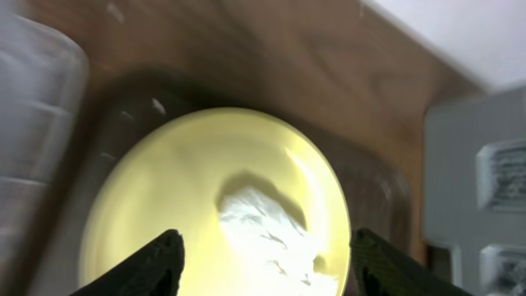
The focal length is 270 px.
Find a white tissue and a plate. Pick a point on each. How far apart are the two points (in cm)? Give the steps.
White tissue: pixel (267, 237), depth: about 20.4 cm
Plate: pixel (225, 149), depth: about 20.0 cm
Difference across the image: about 7.4 cm
Depth difference = 20.4 - 20.0 = 0.4 cm
Straight-line distance = sqrt(difference across the image^2 + depth difference^2) = sqrt(7.4^2 + 0.4^2) = 7.4 cm
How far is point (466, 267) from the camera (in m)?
0.246
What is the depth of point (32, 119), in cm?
15.5
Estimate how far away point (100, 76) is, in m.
0.176
